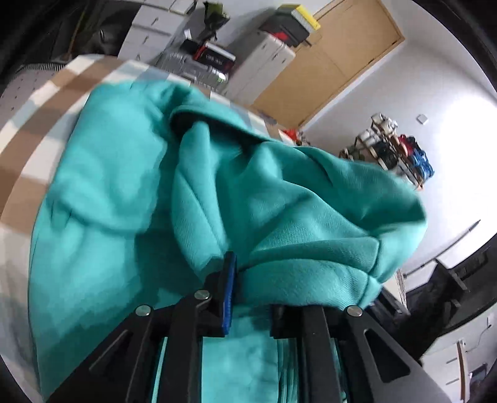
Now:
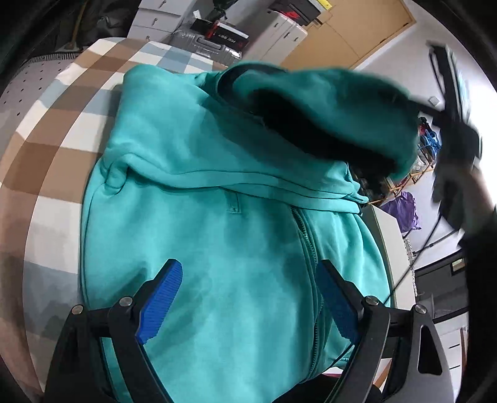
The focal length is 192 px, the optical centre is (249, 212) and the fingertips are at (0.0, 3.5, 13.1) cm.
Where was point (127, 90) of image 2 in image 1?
[82, 116]
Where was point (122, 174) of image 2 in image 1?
[64, 212]
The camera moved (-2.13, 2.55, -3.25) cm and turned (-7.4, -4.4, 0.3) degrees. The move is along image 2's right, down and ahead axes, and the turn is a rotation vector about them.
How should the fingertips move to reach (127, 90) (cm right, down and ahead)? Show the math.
Same point in image 1: (82, 116)
Lens distortion: too large to triangulate
Depth ≈ 14.4 cm
Right of the camera ≈ -13.3 cm
Down from the camera ≈ -13.3 cm
Offset = (right, down, depth) - fingertips = (-13.3, -13.3, 14.4) - (0.0, 3.5, 13.1) = (-13.3, -16.8, 1.3) cm
Would the fingertips close on that exact spot? no
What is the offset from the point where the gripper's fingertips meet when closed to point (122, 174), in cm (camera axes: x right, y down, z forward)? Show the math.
Same point in image 1: (64, 212)
Lens distortion: too large to triangulate
Depth ≈ 14.0 cm
Right of the camera ≈ -11.2 cm
Down from the camera ≈ -3.4 cm
Offset = (right, down, depth) - fingertips = (-11.2, -3.4, 14.0) - (0.0, 3.5, 13.1) = (-11.2, -6.9, 0.9) cm
Would the fingertips close on that exact spot? no
